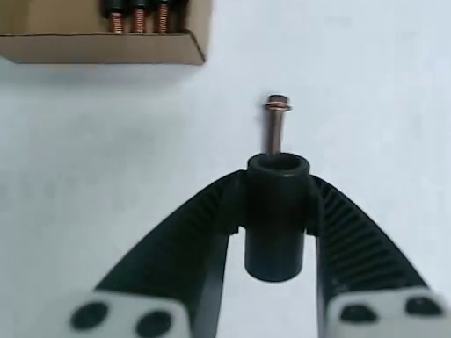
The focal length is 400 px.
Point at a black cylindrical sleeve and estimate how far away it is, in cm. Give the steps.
Position in the image: (277, 217)
Edge pixels: (276, 281), (278, 154)
Span in pixels = √((278 - 276)² + (281 - 154)²) = 127 px
Actual span ≈ 4.1 cm
Distance = focal length · actual span / span in pixels = 400 · 4.1 / 127 = 12.9 cm
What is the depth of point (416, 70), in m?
0.286
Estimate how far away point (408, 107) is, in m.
0.281
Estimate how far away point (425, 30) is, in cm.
29.2
